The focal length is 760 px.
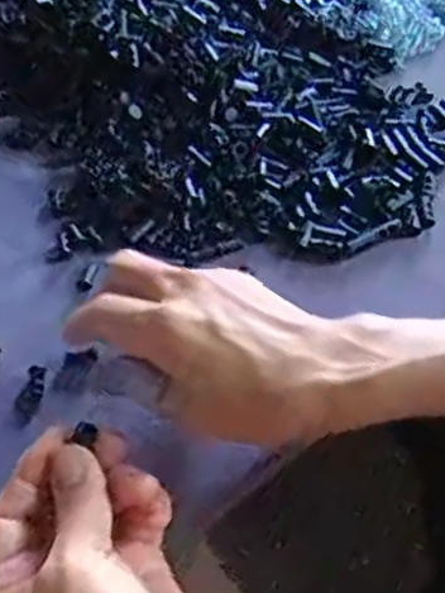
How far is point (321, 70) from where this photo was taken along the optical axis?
50.7cm

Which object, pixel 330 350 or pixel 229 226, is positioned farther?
pixel 229 226

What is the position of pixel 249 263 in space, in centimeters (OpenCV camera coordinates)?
(1.6, -1.9, 42.7)

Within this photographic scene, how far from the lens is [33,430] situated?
1.316 ft

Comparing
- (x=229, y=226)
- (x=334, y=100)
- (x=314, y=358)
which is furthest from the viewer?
(x=334, y=100)

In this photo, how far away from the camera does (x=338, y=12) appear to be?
1.789 ft

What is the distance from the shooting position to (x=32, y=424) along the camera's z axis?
15.79 inches

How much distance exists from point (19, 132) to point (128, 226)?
11.6 cm

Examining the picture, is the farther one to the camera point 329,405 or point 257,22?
point 257,22

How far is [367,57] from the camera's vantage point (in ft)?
1.672

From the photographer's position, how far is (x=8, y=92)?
0.515 metres

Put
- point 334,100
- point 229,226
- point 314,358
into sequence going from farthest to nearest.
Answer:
point 334,100
point 229,226
point 314,358

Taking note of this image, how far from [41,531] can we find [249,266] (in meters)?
0.175

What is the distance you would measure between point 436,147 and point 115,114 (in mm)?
205

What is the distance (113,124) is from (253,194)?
0.107 metres

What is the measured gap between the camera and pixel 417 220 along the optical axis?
0.429 meters

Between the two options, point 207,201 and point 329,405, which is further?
point 207,201

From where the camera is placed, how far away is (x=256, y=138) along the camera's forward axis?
1.527 feet

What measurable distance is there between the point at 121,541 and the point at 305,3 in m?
0.404

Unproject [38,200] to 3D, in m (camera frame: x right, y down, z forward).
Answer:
(-0.108, -0.058, 0.466)

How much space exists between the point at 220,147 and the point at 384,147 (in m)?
0.100

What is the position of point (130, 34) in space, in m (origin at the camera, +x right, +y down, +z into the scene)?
(-0.060, -0.175, 0.503)

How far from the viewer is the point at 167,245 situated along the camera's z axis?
435 mm
